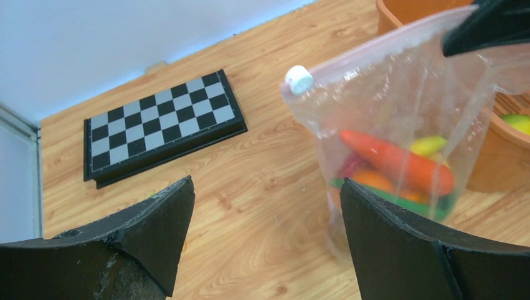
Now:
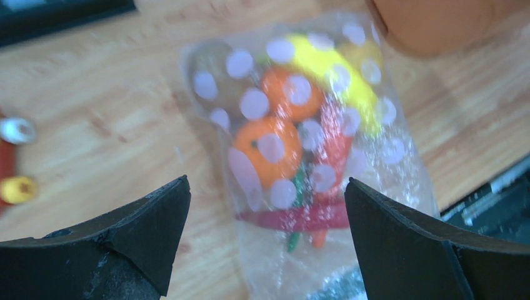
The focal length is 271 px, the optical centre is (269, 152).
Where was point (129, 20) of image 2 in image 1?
[243, 136]
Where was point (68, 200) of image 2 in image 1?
[204, 252]
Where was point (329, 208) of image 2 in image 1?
hidden
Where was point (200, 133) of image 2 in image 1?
[291, 204]
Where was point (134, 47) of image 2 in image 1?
[246, 151]
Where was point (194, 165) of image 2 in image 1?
[287, 227]
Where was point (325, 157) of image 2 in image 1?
hidden
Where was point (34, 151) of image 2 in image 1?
hidden
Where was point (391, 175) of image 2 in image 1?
hidden
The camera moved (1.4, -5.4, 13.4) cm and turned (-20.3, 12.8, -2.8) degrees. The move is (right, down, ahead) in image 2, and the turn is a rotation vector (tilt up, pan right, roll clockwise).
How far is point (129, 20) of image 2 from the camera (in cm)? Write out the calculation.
Same point in image 1: (243, 136)
Lens distortion: small
Corrected for the turn = (243, 136) rotated by (20.3, -12.8, 2.8) degrees = (177, 26)
Disparity in x = 177 - 129 = 48 px
Pixels from centre = 177 - 269 = -92 px
Depth = (focal length * move right - pixels from centre * move ahead) / disparity = (271 * 1.4 - (-92) * 13.4) / 48 = (379.4 - (-1232.8)) / 48 = 1612.2 / 48 = 33.6 cm
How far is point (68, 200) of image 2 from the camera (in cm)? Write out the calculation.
Same point in image 1: (204, 252)
Lens distortion: small
Corrected for the turn = (204, 252) rotated by (20.3, -12.8, 2.8) degrees = (139, 150)
Disparity in x = 139 - 68 = 71 px
Pixels from centre = 139 - 269 = -130 px
Depth = (focal length * move right - pixels from centre * move ahead) / disparity = (271 * 1.4 - (-130) * 13.4) / 71 = (379.4 - (-1742)) / 71 = 2121.4 / 71 = 29.9 cm
